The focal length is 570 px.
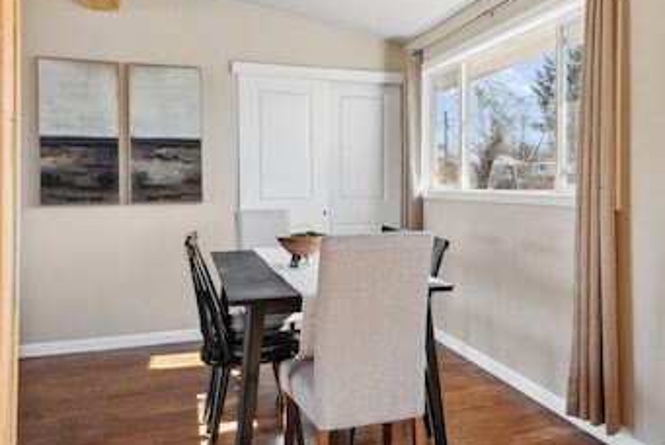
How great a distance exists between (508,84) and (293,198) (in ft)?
6.55

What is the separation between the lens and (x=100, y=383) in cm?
370

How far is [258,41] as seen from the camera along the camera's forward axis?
182 inches

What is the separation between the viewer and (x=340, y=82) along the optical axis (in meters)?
4.83

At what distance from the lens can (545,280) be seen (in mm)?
3126

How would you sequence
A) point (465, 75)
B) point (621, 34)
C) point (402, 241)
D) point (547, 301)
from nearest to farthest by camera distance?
point (402, 241) < point (621, 34) < point (547, 301) < point (465, 75)

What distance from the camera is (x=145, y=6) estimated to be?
4.38 meters

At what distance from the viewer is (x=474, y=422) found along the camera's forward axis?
117 inches

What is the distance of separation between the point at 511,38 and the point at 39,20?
3.33 meters

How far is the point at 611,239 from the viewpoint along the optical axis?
248 centimetres

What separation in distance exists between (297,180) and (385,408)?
2.91 metres

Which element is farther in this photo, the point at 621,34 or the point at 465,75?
the point at 465,75

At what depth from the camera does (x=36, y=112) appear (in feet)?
13.8

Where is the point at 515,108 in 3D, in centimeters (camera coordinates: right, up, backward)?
(118, 74, -356)

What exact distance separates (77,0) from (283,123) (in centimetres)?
175

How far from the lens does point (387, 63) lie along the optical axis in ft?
16.2

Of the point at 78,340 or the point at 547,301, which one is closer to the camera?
the point at 547,301

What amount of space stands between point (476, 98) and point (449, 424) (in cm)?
225

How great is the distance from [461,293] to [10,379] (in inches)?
125

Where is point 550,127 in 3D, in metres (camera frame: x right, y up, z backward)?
(1.26, 0.55, -3.17)

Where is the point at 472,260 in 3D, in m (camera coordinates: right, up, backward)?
(0.99, -0.26, -3.95)

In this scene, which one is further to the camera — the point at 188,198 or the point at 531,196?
the point at 188,198

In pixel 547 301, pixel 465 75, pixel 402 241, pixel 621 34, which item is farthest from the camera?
pixel 465 75
